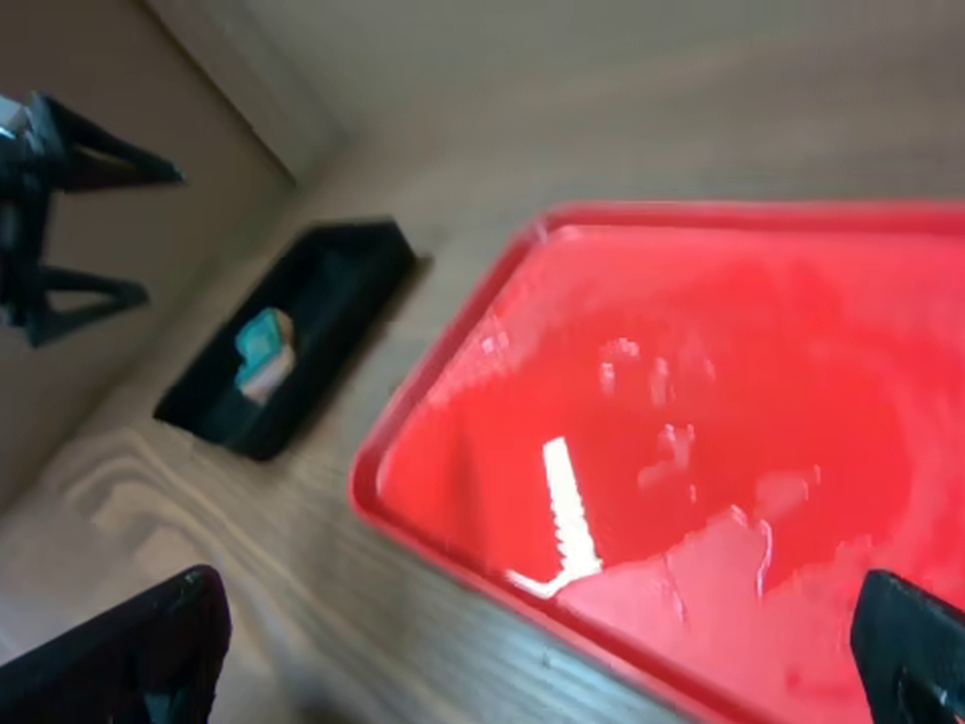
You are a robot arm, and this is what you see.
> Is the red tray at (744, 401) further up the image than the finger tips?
Yes
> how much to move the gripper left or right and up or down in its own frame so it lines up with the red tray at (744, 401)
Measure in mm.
Right 111 millimeters, down 100 millimeters
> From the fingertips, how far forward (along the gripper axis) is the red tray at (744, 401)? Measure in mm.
Approx. 248 millimeters
